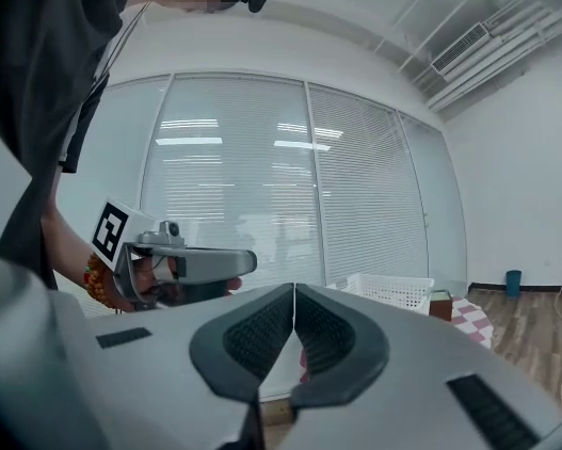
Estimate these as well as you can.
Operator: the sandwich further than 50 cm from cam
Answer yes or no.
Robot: I can't spot any sandwich.
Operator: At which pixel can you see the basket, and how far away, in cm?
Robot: <390, 291>, 59 cm
